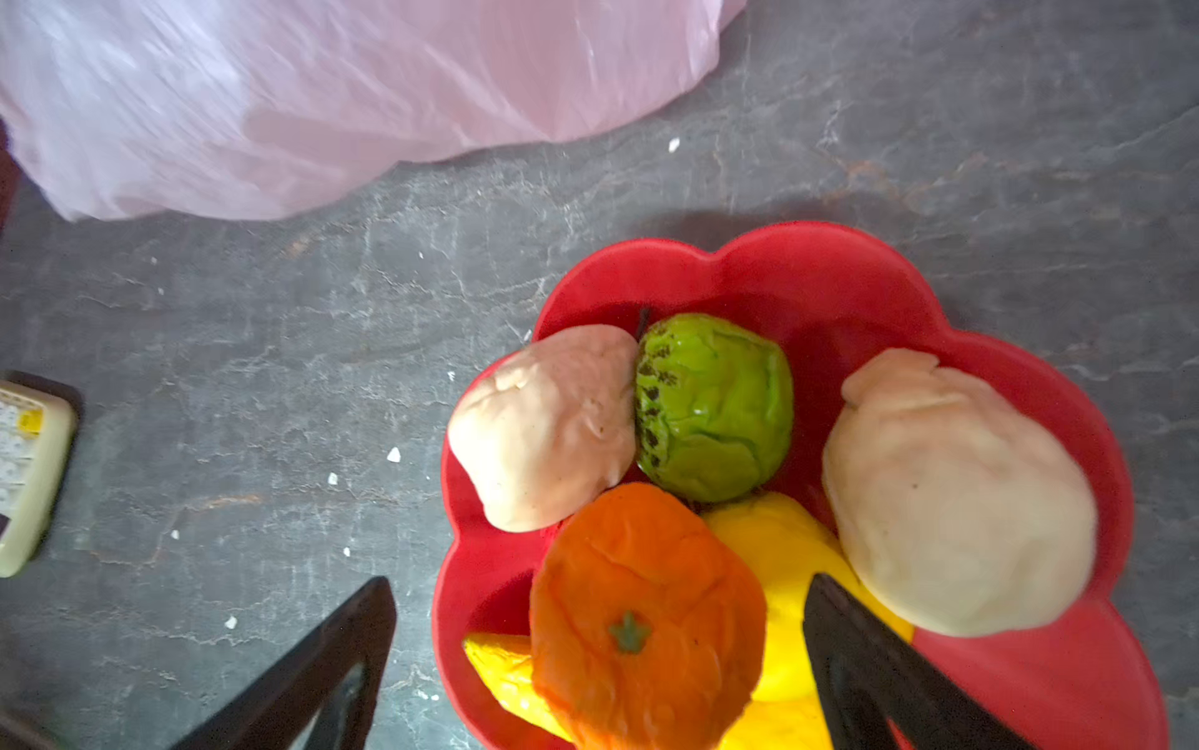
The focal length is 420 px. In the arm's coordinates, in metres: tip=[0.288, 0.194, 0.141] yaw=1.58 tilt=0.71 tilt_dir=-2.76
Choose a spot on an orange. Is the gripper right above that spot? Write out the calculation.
Orange: pixel (648, 649)
Spot straight below the gripper: (610, 580)
Gap right in the image ≈ 0.011 m
Gap up in the image ≈ -0.014 m
Image right, in the arm's axes = (cos(yaw), sin(yaw)) = (cos(1.58), sin(1.58)) = (-0.009, 1.000)
Image up, in the arm's axes = (-sin(yaw), cos(yaw)) = (-1.000, -0.009)
Move = gap right × image right + gap up × image up = 0.011 × (-0.009, 1.000) + (-0.014) × (-1.000, -0.009) = (0.014, 0.011) m
Goal = tip + move = (0.288, 0.194) + (0.014, 0.011) = (0.302, 0.205) m
Length of the move = √(0.014² + 0.011²) = 0.018 m
Lined up (within 0.02 m)? 0.018 < 0.02, so yes
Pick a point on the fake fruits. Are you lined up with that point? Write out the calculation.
Fake fruits: pixel (714, 410)
Spot straight below the gripper: (610, 580)
Gap right in the image ≈ 0.028 m
Gap up in the image ≈ 0.045 m
Image right, in the arm's axes = (cos(yaw), sin(yaw)) = (cos(1.58), sin(1.58)) = (-0.009, 1.000)
Image up, in the arm's axes = (-sin(yaw), cos(yaw)) = (-1.000, -0.009)
Move = gap right × image right + gap up × image up = 0.028 × (-0.009, 1.000) + 0.045 × (-1.000, -0.009) = (-0.045, 0.028) m
Goal = tip + move = (0.288, 0.194) + (-0.045, 0.028) = (0.243, 0.222) m
Length of the move = √((-0.045)² + 0.028²) = 0.053 m
Lined up (within 0.02 m)? 0.053 ≥ 0.02, so no
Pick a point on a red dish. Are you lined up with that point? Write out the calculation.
Red dish: pixel (810, 260)
Spot straight below the gripper: (610, 580)
Gap right in the image ≈ 0.070 m
Gap up in the image ≈ 0.102 m
Image right, in the arm's axes = (cos(yaw), sin(yaw)) = (cos(1.58), sin(1.58)) = (-0.009, 1.000)
Image up, in the arm's axes = (-sin(yaw), cos(yaw)) = (-1.000, -0.009)
Move = gap right × image right + gap up × image up = 0.070 × (-0.009, 1.000) + 0.102 × (-1.000, -0.009) = (-0.103, 0.069) m
Goal = tip + move = (0.288, 0.194) + (-0.103, 0.069) = (0.185, 0.263) m
Length of the move = √((-0.103)² + 0.069²) = 0.124 m
Lined up (within 0.02 m)? 0.124 ≥ 0.02, so no
